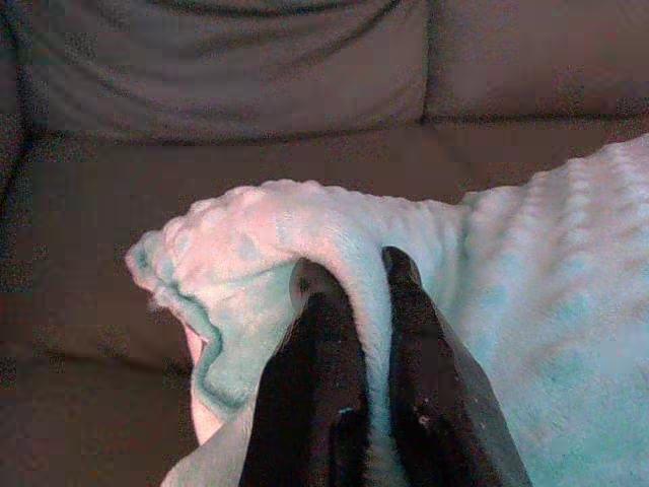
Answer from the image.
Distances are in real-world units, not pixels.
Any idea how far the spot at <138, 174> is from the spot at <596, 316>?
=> About 40.4cm apart.
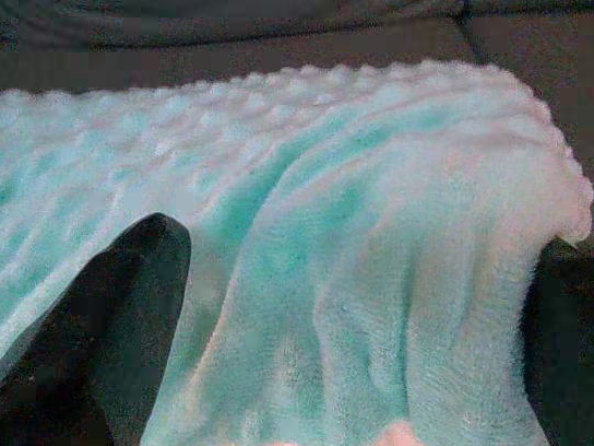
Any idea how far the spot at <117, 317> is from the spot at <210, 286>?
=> About 4.9cm apart.
